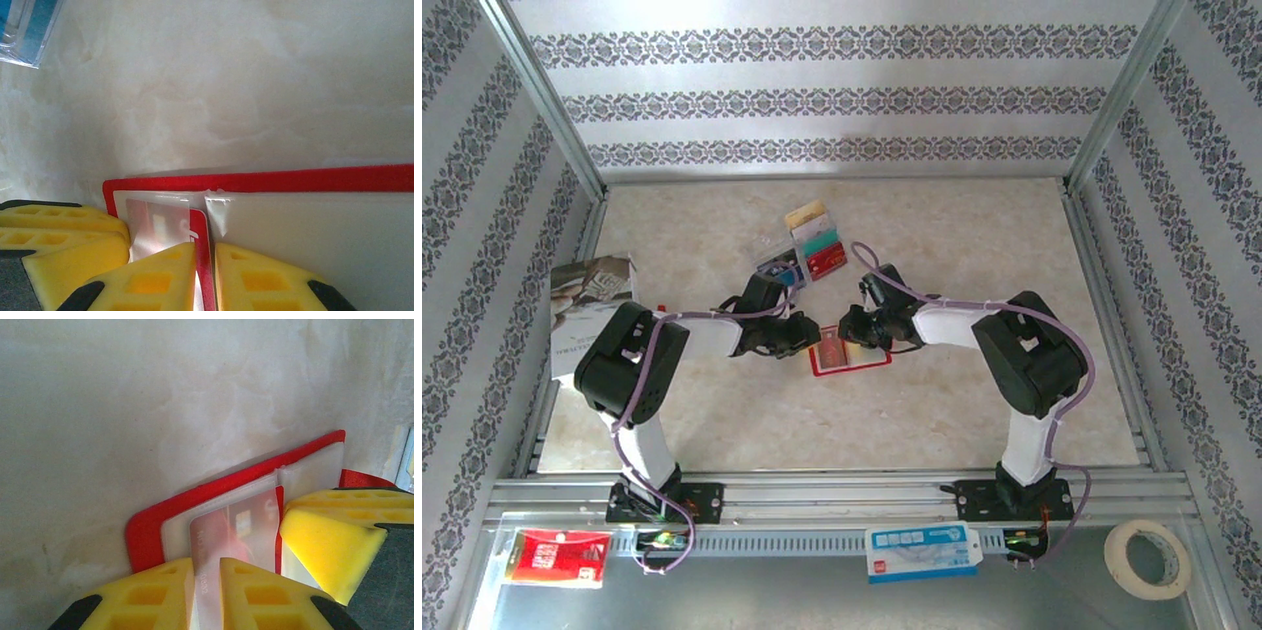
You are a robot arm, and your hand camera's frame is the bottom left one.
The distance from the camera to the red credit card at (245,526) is 108 mm.
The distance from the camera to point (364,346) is 172 mm.
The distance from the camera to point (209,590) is 100 mm.
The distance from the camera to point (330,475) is 164 mm.
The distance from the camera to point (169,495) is 85 mm.
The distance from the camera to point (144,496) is 78 mm.
